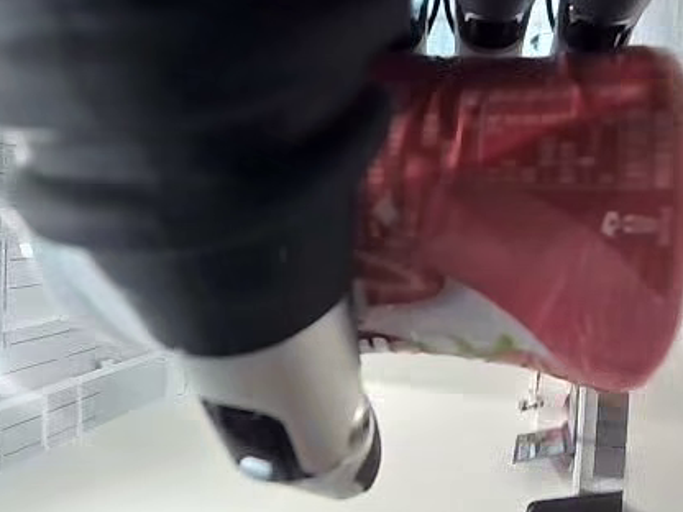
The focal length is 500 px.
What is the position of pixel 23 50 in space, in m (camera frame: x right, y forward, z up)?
(-0.030, 0.049, 0.019)

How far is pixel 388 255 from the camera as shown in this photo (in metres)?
0.086

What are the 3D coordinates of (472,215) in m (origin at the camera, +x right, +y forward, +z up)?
(0.022, 0.081, 0.007)

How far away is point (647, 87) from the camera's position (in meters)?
0.074

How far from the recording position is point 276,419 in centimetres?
8.0

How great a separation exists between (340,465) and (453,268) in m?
0.040

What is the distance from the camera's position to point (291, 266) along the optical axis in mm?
64

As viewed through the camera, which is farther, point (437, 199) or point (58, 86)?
point (437, 199)

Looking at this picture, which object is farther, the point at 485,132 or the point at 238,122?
the point at 485,132

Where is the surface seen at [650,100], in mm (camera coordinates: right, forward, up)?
(50, 74, 25)

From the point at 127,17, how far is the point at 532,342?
0.074 metres

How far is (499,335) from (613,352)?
1.9cm

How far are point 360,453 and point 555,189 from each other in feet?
0.191

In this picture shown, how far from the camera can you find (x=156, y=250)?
0.059 meters

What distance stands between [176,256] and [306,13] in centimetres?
3.1

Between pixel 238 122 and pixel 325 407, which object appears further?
pixel 325 407

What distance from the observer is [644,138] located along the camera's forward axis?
7.3 cm

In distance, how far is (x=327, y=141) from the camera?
58mm

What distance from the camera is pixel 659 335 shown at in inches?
3.10

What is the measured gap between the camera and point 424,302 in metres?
0.086

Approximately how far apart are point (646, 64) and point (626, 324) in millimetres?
43
